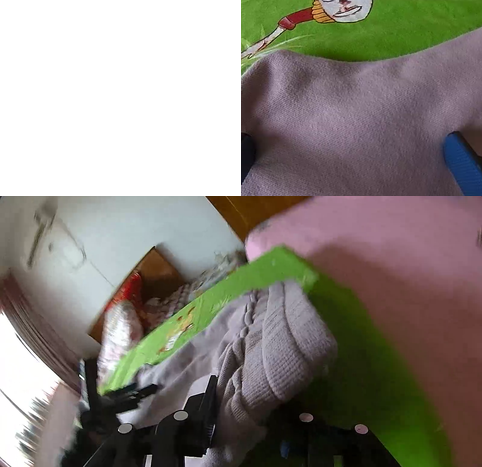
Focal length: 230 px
What's nearer the camera in this picture, the spot at x=465, y=9 or the spot at x=258, y=99? Answer in JSON.
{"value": "spot at x=258, y=99"}
Report the depth value at the spot at x=257, y=155. In m, please. Answer in JSON.
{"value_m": 0.109}
From the camera's point of view, which is nearer: the pale purple knitted pants at pixel x=388, y=144 or the spot at x=465, y=25? Answer in JSON.
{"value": "pale purple knitted pants at pixel x=388, y=144"}
Measure the spot at x=430, y=19 to the pale purple knitted pants at pixel x=388, y=144, straight line. In m, please. Answer in JSON.
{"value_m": 0.120}
closer one? the spot at x=430, y=19 / the spot at x=360, y=161
Answer in JSON.
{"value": "spot at x=360, y=161"}
